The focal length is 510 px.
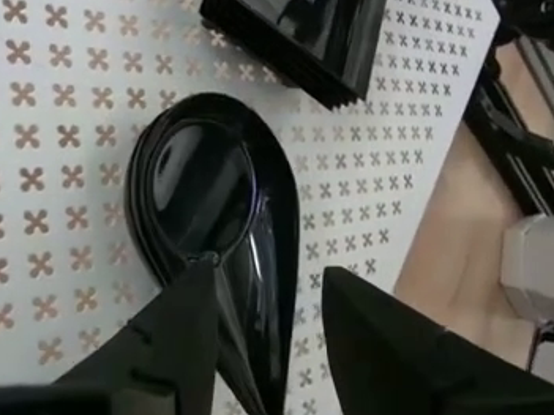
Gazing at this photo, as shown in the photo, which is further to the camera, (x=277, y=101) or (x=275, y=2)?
(x=277, y=101)

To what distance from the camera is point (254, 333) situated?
0.146m

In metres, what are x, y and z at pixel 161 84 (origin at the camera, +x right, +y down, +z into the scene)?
(-0.036, -0.039, 0.157)

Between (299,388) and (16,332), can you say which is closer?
(16,332)

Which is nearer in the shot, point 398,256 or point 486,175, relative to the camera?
point 398,256

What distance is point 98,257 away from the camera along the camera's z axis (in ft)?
0.459

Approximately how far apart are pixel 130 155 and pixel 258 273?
0.051 metres

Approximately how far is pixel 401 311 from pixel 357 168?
14.1cm

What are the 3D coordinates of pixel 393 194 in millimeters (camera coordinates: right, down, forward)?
(52, -6, 237)

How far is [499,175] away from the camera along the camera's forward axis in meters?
0.646

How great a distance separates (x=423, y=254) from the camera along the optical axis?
0.526 metres

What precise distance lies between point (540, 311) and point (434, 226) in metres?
0.196

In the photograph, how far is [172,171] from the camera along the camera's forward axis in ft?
0.469

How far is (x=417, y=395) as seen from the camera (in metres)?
0.067

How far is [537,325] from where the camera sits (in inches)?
26.85

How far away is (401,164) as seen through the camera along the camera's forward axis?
9.54 inches

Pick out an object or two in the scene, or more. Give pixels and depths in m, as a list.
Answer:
- black teardrop-shaped mini plate (209, 216): 0.145 m

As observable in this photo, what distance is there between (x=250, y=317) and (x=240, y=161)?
0.149 feet
